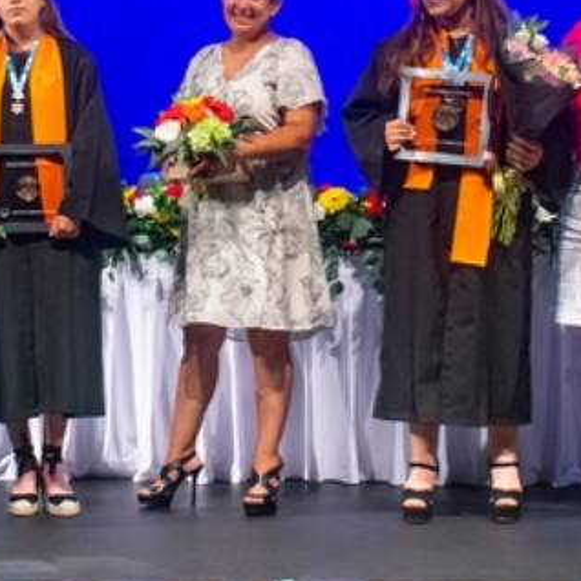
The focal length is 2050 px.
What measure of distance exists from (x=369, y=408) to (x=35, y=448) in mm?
1079

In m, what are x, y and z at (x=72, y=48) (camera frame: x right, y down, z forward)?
(-0.64, -0.71, 5.97)

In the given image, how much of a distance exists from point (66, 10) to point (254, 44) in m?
2.67

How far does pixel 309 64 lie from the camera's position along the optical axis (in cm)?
603

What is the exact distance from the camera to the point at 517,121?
5.79 meters

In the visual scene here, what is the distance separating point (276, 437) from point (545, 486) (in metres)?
0.95

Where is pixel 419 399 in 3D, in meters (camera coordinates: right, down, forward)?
(0.37, 0.31, 5.94)

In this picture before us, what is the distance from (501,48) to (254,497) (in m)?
1.47

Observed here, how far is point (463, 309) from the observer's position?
19.3 ft

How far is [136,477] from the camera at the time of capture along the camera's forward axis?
21.3 ft

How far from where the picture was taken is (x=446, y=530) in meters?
5.83

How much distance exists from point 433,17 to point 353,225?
782 millimetres

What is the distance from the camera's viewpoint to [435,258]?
5.90 metres

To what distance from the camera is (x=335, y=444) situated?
6.50m

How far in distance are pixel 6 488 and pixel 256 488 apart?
35.5 inches

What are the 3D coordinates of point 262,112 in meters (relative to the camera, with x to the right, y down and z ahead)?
(-0.08, -0.52, 5.93)

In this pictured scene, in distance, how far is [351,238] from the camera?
6373 millimetres

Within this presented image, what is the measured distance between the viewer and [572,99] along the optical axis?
5.79 metres
